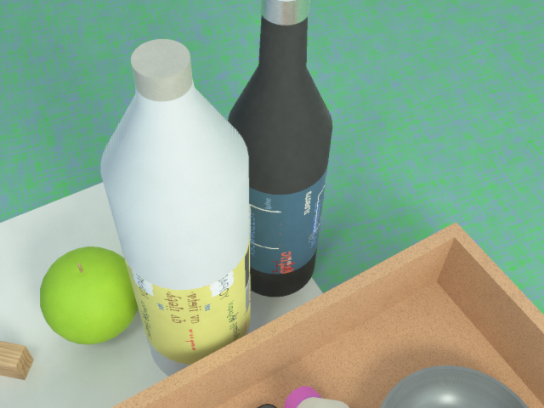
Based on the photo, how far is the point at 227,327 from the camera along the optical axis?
19.92 inches

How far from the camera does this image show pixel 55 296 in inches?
21.13

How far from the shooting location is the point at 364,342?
1.932ft

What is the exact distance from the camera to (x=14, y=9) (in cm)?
86.5

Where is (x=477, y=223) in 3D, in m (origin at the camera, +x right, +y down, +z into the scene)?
(0.203, 0.019, 0.675)

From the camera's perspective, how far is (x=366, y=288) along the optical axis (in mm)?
545

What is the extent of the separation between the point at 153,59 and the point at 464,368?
358 mm

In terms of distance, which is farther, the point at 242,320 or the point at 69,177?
the point at 69,177

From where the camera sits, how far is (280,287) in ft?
1.984

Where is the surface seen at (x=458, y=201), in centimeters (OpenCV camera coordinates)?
(18.9, -0.2, 69.1)

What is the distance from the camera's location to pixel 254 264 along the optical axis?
58.2 centimetres

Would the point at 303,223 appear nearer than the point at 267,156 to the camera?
No

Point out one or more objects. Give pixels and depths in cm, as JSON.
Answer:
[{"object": "bottle", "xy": [180, 210], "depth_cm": 37.9}]

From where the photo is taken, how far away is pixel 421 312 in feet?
1.993

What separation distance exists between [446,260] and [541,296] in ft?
0.346

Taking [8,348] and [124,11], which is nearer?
[8,348]

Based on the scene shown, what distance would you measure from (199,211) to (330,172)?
0.346 meters

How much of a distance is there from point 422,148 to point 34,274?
0.415 metres
